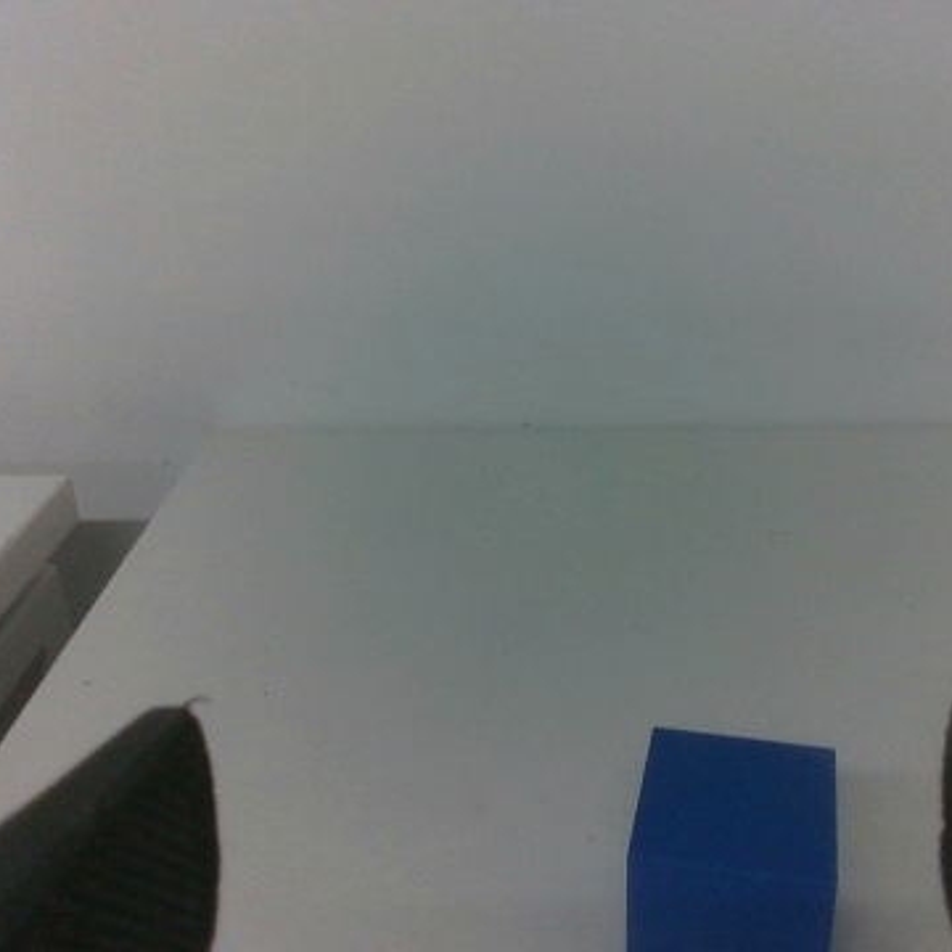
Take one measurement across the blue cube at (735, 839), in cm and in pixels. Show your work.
Actual span ≈ 5.0 cm
Edges: (630, 839), (836, 839)
Apparent span = 836 − 630 = 206 px
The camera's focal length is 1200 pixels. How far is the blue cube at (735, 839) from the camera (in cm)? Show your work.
Depth = focal length × actual span ÷ apparent span = 1200 × 5.0 ÷ 206 = 29.1 cm
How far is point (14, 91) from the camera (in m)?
0.57
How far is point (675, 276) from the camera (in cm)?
59.9
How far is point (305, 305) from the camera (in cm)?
61.5
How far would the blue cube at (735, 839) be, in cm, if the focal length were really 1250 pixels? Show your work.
Depth = focal length × actual span ÷ apparent span = 1250 × 5.0 ÷ 206 = 30.3 cm
